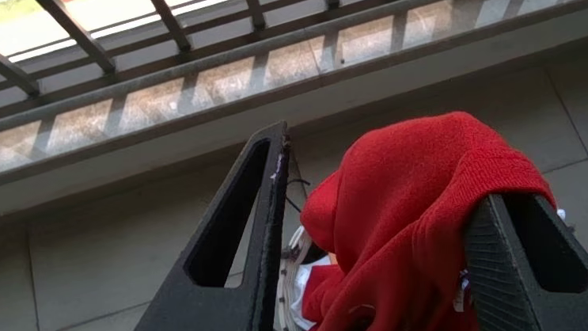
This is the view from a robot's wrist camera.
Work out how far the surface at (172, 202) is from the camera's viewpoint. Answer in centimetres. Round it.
Around 117 cm.

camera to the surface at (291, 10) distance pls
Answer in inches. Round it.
Around 35 in.

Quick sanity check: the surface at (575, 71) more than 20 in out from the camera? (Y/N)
Y.

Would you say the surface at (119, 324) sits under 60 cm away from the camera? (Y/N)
N.

